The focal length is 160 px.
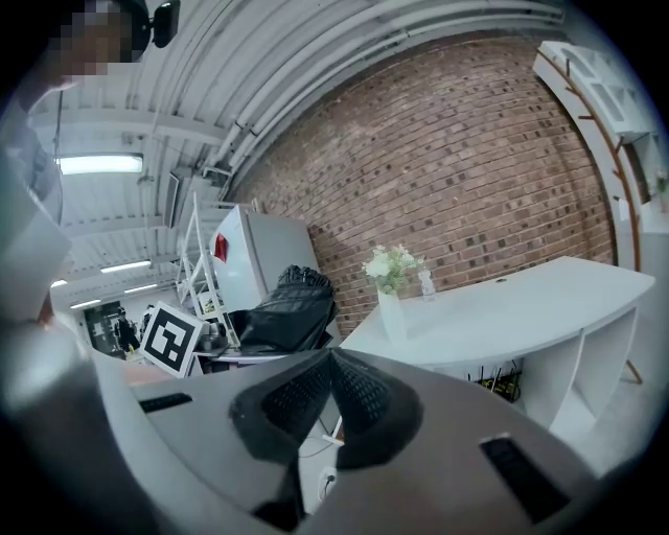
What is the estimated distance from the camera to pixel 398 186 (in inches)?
33.11

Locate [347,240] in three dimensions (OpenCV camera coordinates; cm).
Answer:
(9.9, -20.2, 107.7)

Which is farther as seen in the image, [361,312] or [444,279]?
[361,312]

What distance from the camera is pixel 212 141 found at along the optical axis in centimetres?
110.0

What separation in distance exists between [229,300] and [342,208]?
0.970 meters

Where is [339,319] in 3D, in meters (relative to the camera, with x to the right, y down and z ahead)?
(0.048, 0.389, 1.215)

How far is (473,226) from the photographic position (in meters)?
0.667

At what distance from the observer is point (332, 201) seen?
3.566 ft

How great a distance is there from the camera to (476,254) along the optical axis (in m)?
0.680

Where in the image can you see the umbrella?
(281,308)

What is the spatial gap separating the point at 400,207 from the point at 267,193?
129.2cm

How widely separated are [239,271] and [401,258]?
0.769m

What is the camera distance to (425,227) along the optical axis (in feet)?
2.641

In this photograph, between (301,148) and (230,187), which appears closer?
(301,148)

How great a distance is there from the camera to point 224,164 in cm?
137.2

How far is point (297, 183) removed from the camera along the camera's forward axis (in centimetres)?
123.2

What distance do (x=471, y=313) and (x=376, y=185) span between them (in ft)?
2.817

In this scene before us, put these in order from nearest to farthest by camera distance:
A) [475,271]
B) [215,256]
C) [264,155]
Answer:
1. [475,271]
2. [215,256]
3. [264,155]
